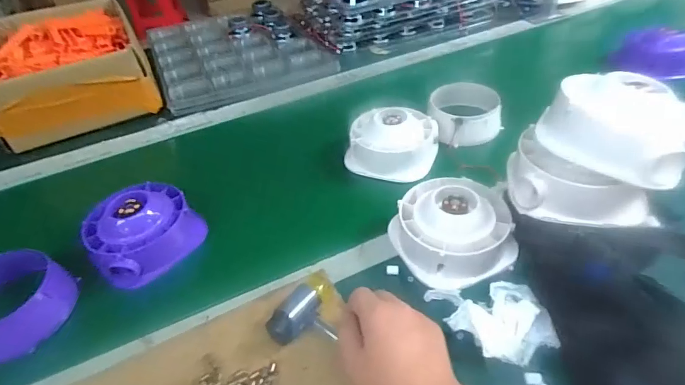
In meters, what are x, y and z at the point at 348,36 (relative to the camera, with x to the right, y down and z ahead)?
(0.013, -0.355, 0.950)

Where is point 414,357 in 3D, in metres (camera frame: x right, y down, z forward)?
(0.060, 0.138, 0.350)

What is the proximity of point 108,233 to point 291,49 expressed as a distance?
1.998 feet

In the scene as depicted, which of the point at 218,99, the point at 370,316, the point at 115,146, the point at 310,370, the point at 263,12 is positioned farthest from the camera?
the point at 263,12

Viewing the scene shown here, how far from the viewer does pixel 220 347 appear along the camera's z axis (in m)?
0.46

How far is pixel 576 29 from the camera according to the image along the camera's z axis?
3.742 ft

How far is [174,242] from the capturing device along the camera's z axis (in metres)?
0.56

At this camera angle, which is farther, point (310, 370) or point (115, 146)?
point (115, 146)

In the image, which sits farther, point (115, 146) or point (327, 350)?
point (115, 146)

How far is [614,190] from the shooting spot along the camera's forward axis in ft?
1.47

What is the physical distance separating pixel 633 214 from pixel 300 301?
366mm

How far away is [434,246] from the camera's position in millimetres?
461

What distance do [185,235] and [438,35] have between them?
0.83m

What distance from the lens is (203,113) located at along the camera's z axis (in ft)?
2.69

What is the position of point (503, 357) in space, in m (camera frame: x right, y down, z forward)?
(0.155, 0.158, 0.401)

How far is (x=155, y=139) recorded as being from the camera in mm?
765

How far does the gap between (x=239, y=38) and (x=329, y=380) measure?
0.88 meters

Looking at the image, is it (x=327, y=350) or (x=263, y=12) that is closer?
(x=327, y=350)

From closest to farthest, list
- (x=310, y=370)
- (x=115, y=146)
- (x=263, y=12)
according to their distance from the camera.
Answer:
(x=310, y=370)
(x=115, y=146)
(x=263, y=12)

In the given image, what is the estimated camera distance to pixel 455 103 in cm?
69.2

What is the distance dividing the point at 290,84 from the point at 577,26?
2.688 feet

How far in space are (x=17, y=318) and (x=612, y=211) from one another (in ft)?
2.20

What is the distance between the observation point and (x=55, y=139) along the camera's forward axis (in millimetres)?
815
